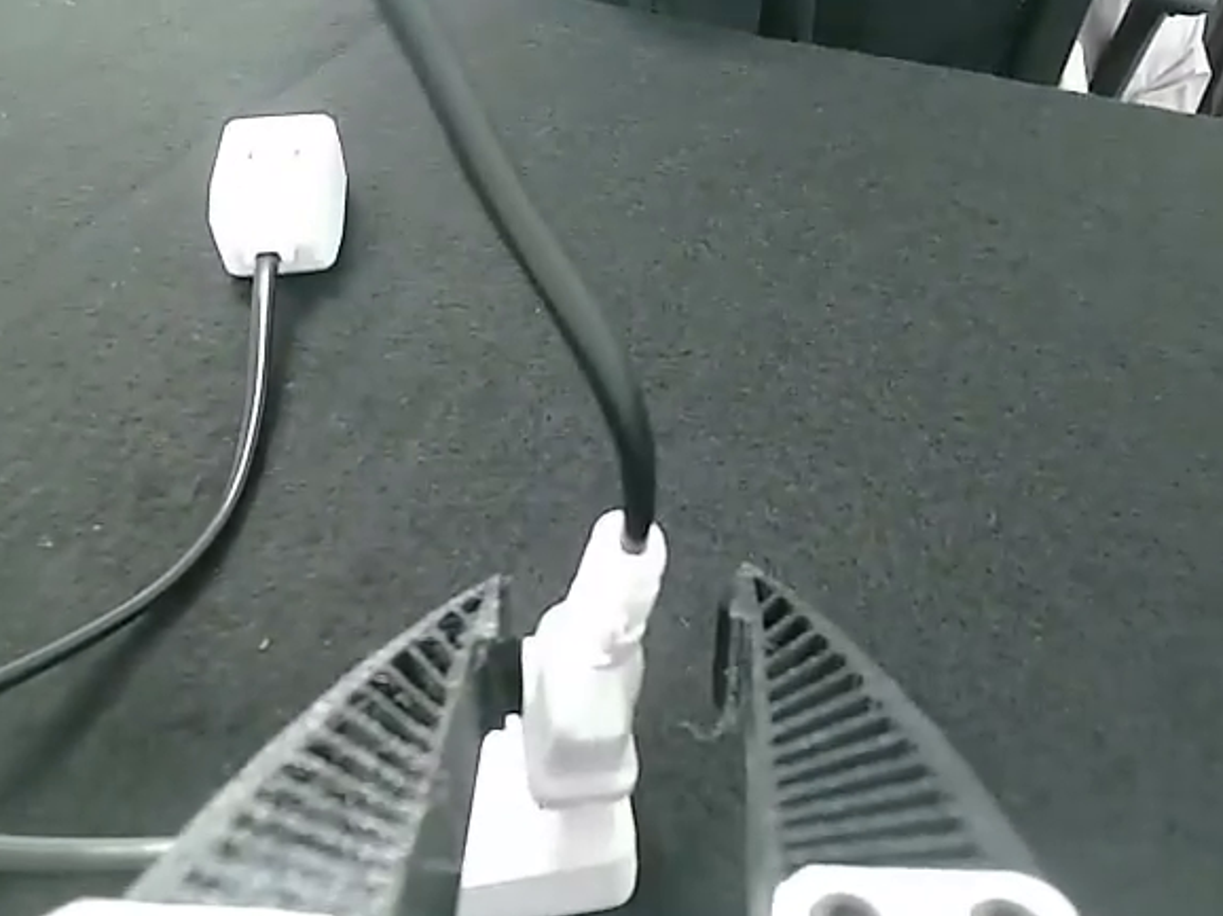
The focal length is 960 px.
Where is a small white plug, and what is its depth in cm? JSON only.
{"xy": [278, 178], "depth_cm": 23.4}
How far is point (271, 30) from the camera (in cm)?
34.7
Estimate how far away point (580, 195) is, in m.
0.272
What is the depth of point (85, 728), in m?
0.158
